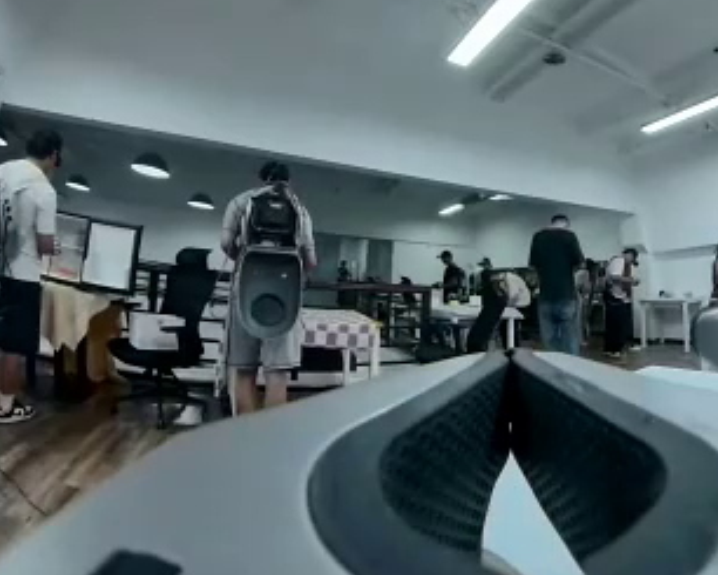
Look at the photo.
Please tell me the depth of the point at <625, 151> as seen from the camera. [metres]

4.0 metres

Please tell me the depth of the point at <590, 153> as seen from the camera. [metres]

3.9 metres

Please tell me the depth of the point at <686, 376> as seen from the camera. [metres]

0.7 metres

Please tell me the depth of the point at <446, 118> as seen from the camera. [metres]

3.5 metres

